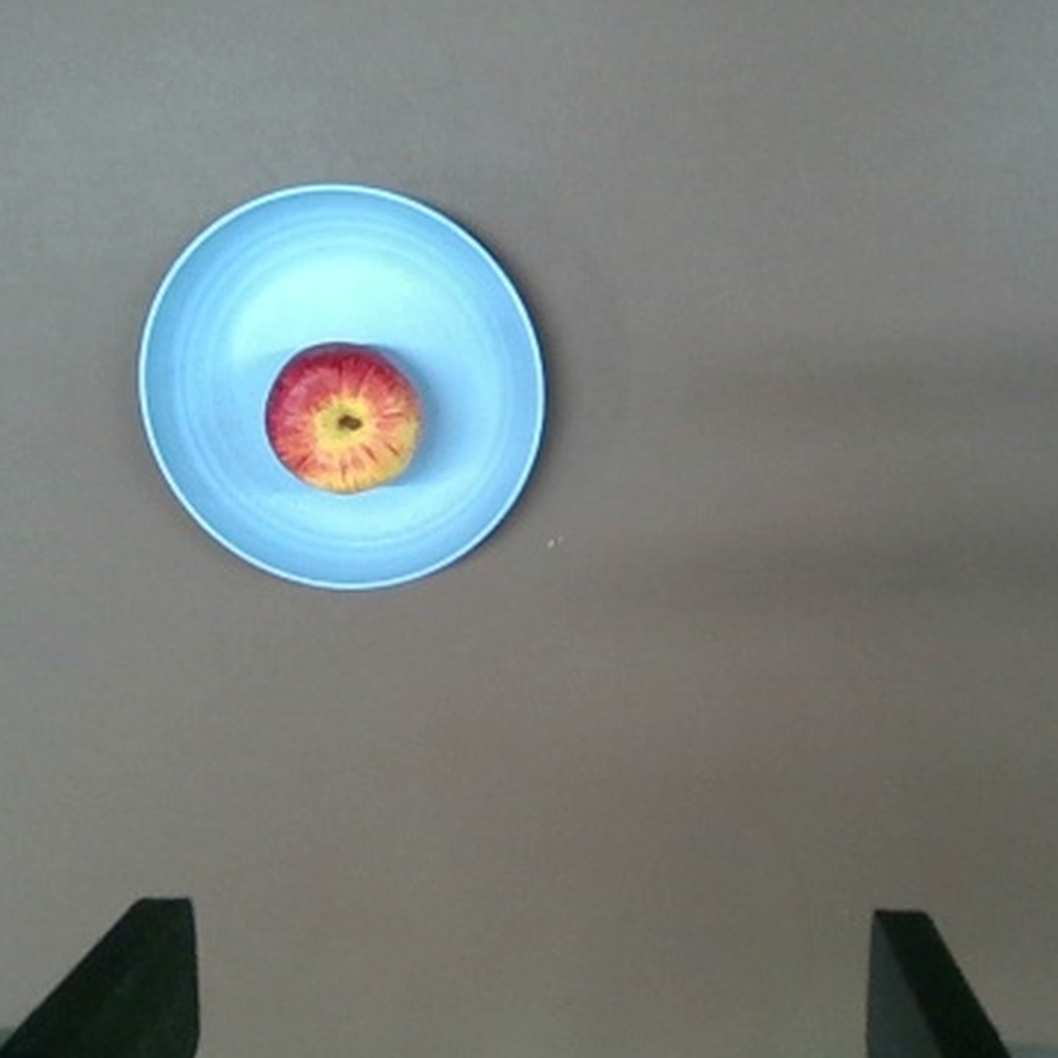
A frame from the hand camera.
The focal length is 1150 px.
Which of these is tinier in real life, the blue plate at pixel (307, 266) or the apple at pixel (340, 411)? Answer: The apple.
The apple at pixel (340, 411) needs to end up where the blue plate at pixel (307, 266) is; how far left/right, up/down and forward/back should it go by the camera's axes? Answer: Left 1.0 inches, up 3.0 inches, forward 1.5 inches.
